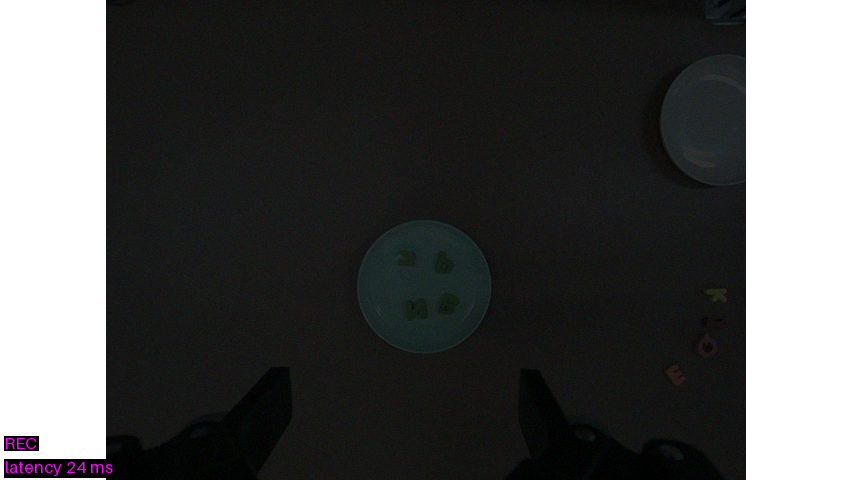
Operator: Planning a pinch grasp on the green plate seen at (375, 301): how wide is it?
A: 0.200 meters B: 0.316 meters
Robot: A
